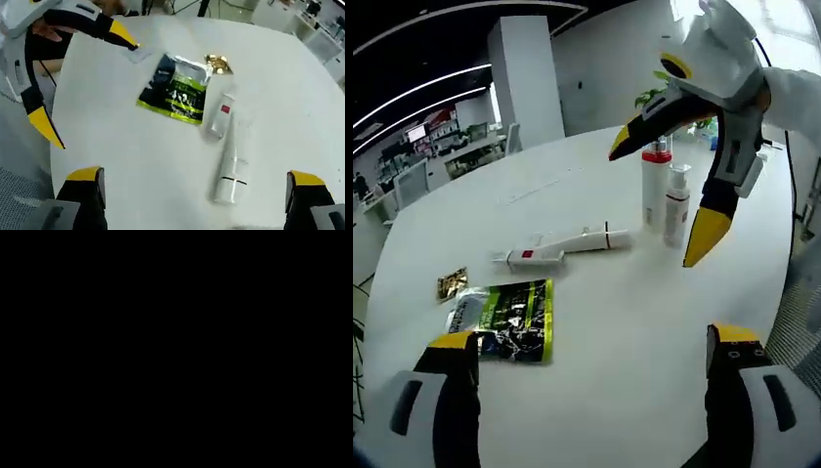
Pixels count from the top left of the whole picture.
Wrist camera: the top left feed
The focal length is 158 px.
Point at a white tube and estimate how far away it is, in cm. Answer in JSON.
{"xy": [230, 170], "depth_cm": 20.5}
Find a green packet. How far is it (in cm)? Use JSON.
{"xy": [176, 91], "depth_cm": 29.5}
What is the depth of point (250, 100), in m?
0.34
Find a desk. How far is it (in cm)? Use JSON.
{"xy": [299, 107], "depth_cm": 38.5}
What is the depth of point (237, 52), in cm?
45.3
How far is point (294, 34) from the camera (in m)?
1.51
